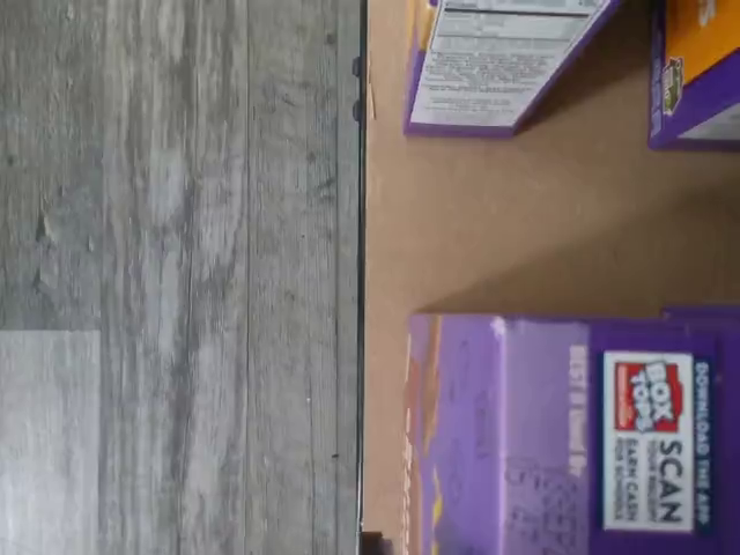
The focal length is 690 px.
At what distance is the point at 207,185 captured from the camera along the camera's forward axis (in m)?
0.369

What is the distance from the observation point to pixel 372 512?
30.0 cm

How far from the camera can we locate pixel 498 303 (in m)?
0.303

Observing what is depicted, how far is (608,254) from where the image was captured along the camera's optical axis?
30.4cm

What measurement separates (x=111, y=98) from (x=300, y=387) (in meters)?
0.181

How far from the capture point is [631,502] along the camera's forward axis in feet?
0.324

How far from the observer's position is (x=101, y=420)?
36.4cm

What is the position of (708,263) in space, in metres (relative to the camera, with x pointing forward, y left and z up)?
(0.303, -0.142, 0.012)

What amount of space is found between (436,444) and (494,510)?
0.061 m

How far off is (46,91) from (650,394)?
1.191 ft

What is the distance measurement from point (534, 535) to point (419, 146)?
22.6 centimetres

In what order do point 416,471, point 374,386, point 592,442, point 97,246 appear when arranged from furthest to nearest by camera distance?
point 97,246
point 374,386
point 416,471
point 592,442

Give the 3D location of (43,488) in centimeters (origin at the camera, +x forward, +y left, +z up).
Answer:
(36.3, 17.4, -10.2)

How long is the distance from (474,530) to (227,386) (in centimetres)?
26.9

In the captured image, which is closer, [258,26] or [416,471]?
[416,471]

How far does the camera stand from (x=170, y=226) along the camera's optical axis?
36.8cm

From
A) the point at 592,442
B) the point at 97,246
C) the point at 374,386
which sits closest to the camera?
the point at 592,442

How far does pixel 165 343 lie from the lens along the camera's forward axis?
36.6 cm

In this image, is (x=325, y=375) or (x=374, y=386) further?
(x=325, y=375)

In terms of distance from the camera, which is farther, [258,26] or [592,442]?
[258,26]

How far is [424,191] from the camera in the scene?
0.303 metres

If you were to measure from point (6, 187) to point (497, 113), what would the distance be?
0.261 metres

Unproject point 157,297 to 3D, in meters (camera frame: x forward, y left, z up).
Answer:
(0.367, 0.117, -0.004)
